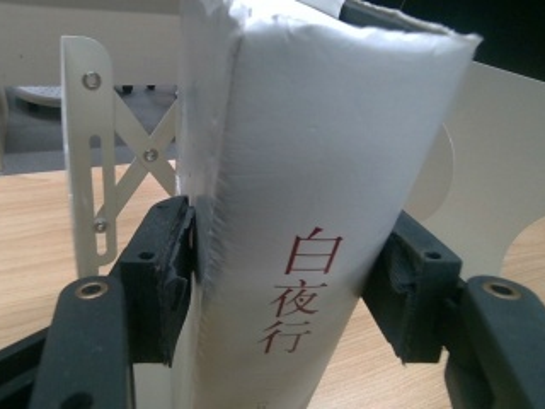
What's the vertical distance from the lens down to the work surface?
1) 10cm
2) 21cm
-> 2
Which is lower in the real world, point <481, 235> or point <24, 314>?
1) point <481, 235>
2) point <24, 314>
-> 2
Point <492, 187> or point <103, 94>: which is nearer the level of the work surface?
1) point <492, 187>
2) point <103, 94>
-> 1
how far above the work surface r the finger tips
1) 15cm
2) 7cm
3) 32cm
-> 1
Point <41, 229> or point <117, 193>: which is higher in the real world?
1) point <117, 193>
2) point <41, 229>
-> 1
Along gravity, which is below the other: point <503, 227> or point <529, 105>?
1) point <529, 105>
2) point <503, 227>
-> 2
